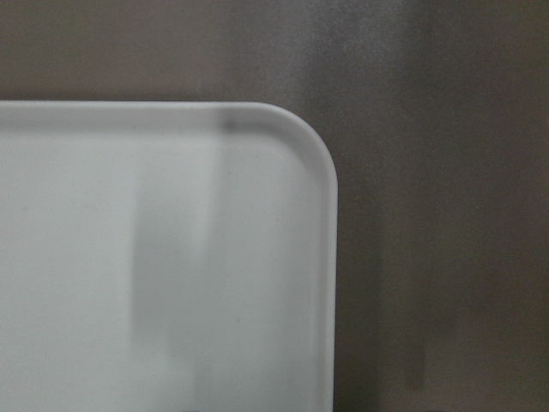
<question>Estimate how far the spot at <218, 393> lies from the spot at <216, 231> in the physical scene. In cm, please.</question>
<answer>Roughly 6.7cm.</answer>
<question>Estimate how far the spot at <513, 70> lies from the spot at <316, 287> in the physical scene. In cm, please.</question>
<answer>Roughly 12.2cm.</answer>
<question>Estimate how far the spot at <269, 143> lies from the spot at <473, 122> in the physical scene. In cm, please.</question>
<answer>Roughly 8.5cm.</answer>
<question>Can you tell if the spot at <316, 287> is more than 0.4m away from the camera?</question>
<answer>No.</answer>
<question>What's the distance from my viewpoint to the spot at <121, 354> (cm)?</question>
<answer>That's 16.7cm.</answer>
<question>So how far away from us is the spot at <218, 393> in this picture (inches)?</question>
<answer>The spot at <218, 393> sits about 6.5in away.</answer>
